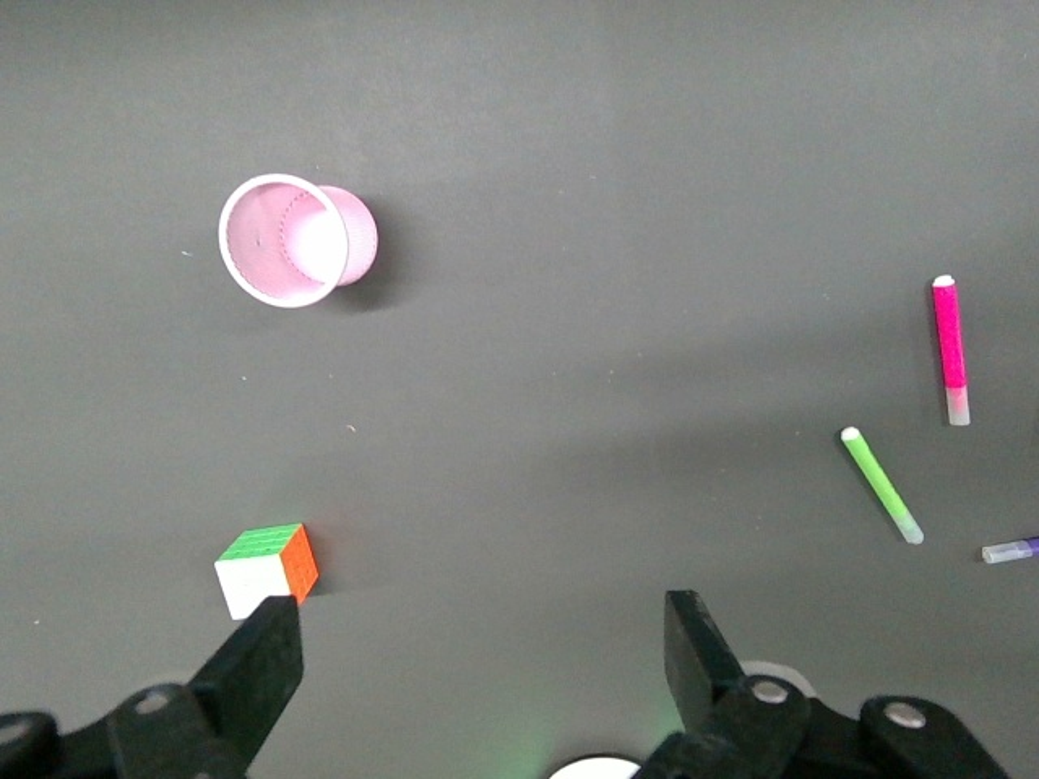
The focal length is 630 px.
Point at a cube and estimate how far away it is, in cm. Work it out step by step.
Pixel: (268, 560)
Opposite edges: (220, 581), (312, 556)
Size in the image = sqrt((312 - 220)^2 + (581 - 556)^2) = 95 px
Physical size: about 8.2 cm
Depth = focal length * physical size / size in the image = 630 * 8.2 / 95 = 54.4 cm
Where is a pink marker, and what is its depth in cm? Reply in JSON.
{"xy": [947, 304], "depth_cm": 51.2}
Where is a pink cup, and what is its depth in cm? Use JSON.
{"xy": [297, 239], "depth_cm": 52.5}
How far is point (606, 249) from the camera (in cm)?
51.8
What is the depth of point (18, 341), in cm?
55.8
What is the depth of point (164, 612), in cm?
63.2
